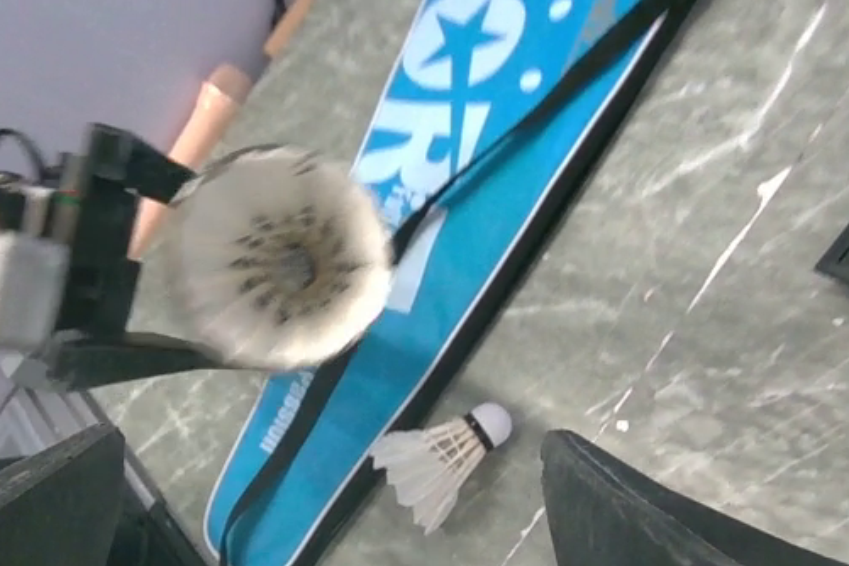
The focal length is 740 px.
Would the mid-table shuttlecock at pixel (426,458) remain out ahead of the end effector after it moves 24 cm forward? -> no
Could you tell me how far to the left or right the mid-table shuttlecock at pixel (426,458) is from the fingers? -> 0.05 m to the right, roughly.
